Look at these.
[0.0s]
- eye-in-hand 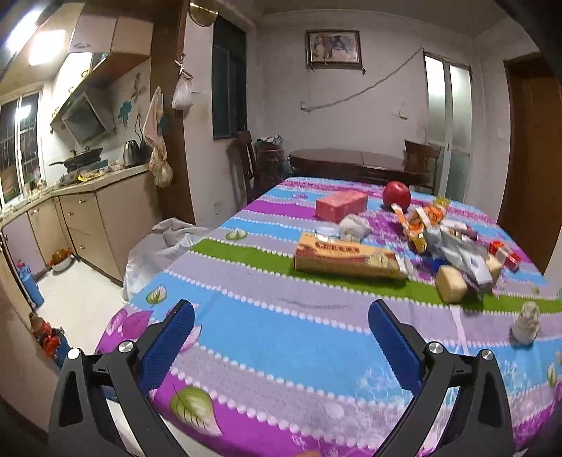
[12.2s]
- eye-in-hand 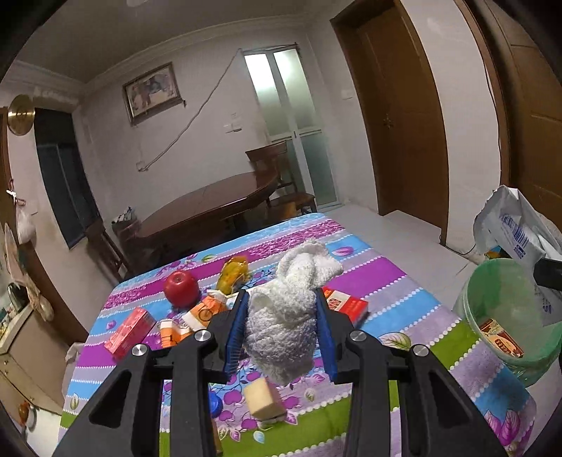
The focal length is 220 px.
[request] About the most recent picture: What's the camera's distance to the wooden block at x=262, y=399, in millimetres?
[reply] 164 mm.
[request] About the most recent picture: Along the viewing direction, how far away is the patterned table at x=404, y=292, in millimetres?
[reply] 280 mm.
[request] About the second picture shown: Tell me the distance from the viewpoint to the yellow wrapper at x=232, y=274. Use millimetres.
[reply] 391 mm.
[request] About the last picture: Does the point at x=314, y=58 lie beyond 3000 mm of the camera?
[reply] No.
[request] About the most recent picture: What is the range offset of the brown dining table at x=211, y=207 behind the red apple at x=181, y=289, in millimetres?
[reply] 672 mm.
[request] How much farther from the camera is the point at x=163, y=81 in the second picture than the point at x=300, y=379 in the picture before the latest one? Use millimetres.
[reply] 1261 mm.
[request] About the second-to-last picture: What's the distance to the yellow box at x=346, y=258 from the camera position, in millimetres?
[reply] 250 mm.
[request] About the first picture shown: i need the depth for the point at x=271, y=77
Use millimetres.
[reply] 1854 mm.
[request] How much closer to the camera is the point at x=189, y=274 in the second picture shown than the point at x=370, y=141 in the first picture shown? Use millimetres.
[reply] 1444 mm.
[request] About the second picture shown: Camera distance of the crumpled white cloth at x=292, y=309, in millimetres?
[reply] 99 mm.
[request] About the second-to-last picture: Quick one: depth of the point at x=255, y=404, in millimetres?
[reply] 123 mm.
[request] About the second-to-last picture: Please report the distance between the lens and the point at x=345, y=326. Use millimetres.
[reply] 192 mm.
